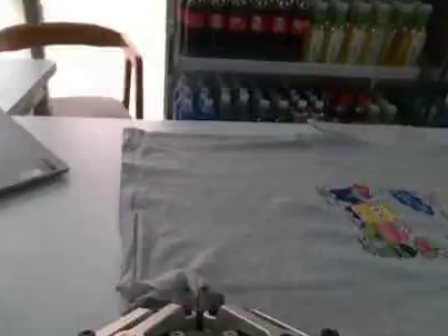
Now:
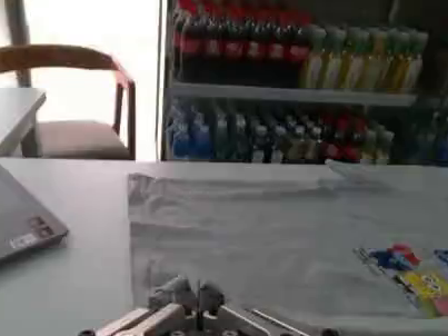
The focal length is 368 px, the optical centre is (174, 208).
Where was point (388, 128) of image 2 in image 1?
[391, 102]
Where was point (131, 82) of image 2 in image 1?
[139, 58]
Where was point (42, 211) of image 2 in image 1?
[48, 154]
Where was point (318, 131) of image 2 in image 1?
[320, 105]
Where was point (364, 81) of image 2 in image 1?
[366, 54]
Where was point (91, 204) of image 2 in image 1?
[91, 150]
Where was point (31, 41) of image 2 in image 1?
[45, 20]
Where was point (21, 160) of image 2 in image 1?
[32, 117]
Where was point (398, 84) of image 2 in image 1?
[401, 56]
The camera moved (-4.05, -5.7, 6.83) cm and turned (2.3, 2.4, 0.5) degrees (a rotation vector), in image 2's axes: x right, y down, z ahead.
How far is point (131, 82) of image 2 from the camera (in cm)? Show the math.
Same point in image 1: (139, 58)
Lens distortion: small
Without the rotation = (139, 58) rotated by (-2.3, -2.4, -0.5) degrees = (123, 75)
Disparity in x = 123 - 131 = -8 px, too small to triangulate
Estimated depth: about 129.7 cm
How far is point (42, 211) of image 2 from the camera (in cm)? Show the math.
Same point in image 1: (48, 154)
Lens distortion: small
Without the rotation = (48, 154) rotated by (-2.3, -2.4, -0.5) degrees = (31, 169)
Disparity in y = 169 - 211 = -42 px
Pixels from centre = 169 - 208 = -39 px
Depth = (focal length * move down - pixels from centre * move ahead) / disparity = (368 * (-5.7) - (-39) * 6.83) / (-42) = (-2097.6 - (-266.37)) / (-42) = -1831.23 / (-42) = 43.6 cm
